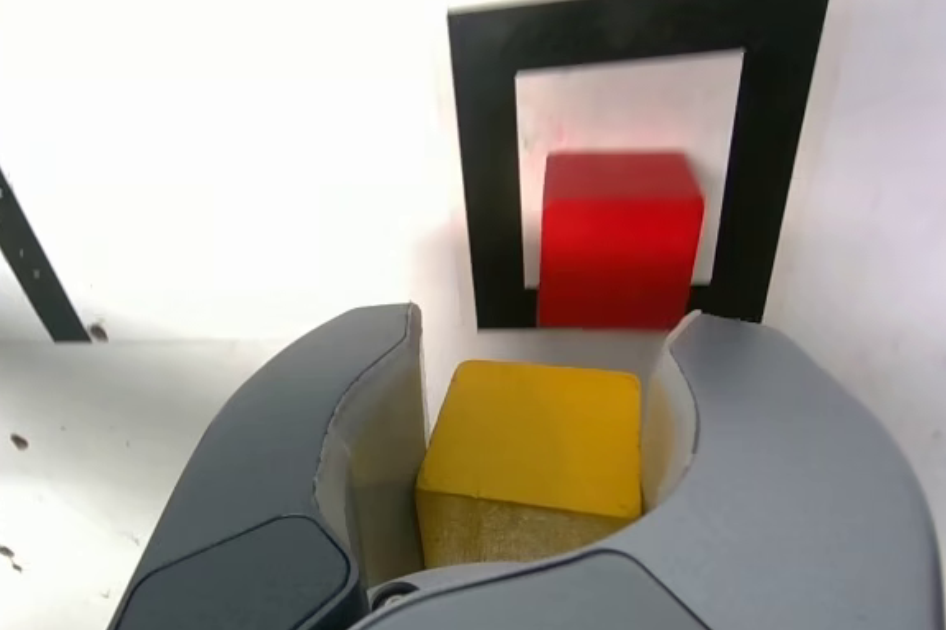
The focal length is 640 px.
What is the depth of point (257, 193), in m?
0.222
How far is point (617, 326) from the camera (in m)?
0.182
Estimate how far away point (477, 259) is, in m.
0.223
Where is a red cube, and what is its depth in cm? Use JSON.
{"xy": [619, 213], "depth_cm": 16.4}
